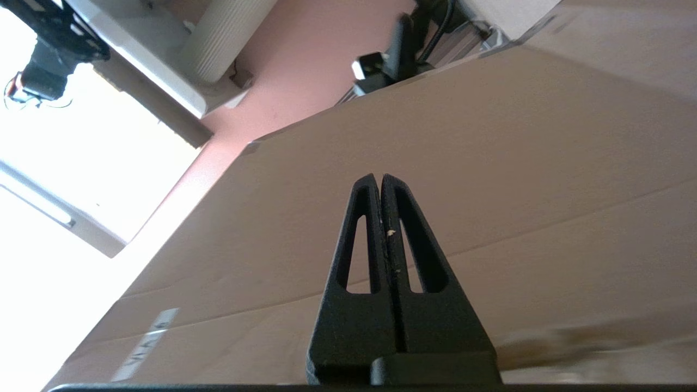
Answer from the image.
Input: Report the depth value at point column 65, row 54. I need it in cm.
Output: ~81.1 centimeters
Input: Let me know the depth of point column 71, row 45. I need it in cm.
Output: ~82.5 centimeters
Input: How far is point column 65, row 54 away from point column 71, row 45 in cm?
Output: ~3.1 centimeters
